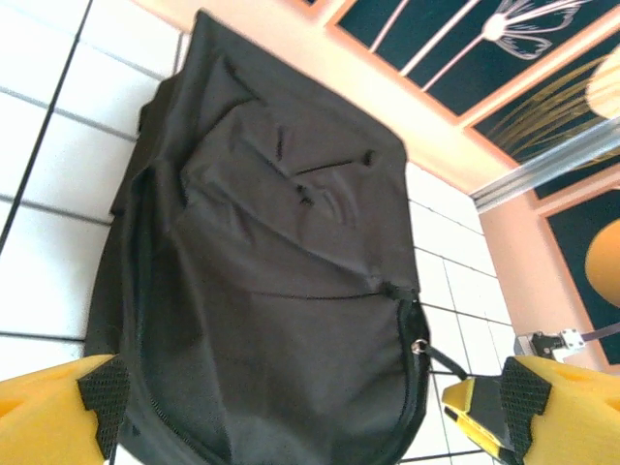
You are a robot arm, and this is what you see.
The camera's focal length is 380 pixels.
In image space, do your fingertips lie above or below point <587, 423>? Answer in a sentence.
In the 2D image, the fingertips are above point <587, 423>.
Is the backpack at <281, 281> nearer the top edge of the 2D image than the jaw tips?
Yep.
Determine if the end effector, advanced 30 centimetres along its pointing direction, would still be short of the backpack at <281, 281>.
Nope.
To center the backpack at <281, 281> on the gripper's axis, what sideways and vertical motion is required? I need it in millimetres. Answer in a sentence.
To line the gripper up with the backpack at <281, 281> in its own frame, it should move 24 millimetres to the left and 99 millimetres down.
